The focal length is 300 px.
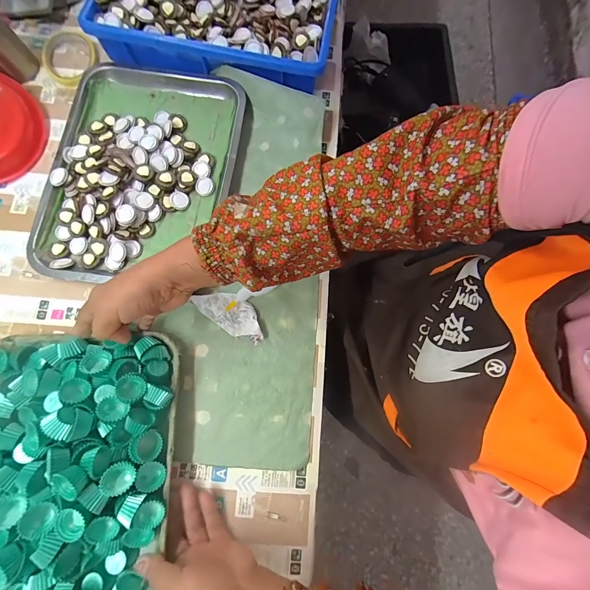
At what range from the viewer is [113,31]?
440 mm

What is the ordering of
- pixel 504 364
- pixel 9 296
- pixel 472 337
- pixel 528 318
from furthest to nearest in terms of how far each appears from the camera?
pixel 9 296, pixel 472 337, pixel 504 364, pixel 528 318

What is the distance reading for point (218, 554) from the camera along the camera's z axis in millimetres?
320

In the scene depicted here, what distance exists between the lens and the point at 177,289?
0.979 ft

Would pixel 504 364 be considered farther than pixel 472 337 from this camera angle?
No

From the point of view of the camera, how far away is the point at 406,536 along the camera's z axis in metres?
1.059

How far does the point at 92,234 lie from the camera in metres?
0.423

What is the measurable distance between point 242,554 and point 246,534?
0.176ft

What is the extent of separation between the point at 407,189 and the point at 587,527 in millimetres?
233

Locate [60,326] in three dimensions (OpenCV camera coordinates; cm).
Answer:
(-33.1, 4.5, 41.9)

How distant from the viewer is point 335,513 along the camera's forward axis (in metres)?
1.070

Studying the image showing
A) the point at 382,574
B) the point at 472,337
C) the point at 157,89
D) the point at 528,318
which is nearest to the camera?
the point at 528,318

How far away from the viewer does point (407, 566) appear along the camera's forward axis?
40.61 inches

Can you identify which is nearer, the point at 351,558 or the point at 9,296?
the point at 9,296

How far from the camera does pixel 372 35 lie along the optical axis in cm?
74.5

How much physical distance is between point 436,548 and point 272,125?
4.601ft

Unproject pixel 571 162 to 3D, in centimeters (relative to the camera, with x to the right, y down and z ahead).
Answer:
(16.9, -8.1, 18.1)

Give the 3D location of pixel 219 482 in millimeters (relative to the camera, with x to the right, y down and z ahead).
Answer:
(-98, 242, 383)

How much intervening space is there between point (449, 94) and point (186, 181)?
787 millimetres

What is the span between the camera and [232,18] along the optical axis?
0.478 metres

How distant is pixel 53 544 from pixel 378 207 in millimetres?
464

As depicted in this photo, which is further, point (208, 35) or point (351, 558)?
point (351, 558)

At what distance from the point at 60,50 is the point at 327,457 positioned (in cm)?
127.0
